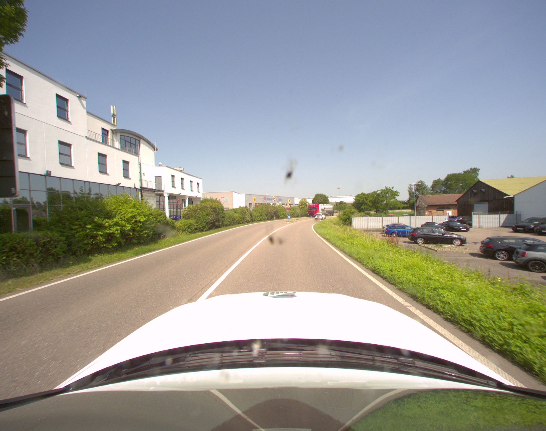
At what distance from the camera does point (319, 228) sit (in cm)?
2054

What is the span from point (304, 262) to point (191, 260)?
3727 millimetres

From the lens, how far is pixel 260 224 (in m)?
29.8

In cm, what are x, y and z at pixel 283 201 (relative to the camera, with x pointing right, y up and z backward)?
(246, 448, -7379)

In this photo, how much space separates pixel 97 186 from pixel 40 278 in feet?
74.1

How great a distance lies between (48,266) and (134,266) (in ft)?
7.35

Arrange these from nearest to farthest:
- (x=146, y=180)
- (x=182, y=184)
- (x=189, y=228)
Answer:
(x=189, y=228) → (x=146, y=180) → (x=182, y=184)

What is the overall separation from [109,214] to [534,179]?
5893cm

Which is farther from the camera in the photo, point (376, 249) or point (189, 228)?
point (189, 228)

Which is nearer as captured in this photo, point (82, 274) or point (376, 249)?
point (82, 274)

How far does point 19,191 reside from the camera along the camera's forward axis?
5021mm

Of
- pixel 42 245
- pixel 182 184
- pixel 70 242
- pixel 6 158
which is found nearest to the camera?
pixel 6 158

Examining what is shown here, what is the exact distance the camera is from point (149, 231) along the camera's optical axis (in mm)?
9616

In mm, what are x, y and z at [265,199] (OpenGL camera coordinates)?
(-3586, 4689, -64417)

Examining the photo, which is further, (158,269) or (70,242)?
(70,242)

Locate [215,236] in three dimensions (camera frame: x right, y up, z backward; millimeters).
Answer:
(-4250, -1530, -14175)

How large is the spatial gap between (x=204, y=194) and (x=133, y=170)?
71.0ft

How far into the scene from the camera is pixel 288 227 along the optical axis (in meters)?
24.6

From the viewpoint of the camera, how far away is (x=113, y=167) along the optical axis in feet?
79.8

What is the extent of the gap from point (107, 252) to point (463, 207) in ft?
194

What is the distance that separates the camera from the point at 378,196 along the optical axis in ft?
206

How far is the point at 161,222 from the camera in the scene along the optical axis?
11.9 meters

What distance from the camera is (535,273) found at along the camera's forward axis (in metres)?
10.0
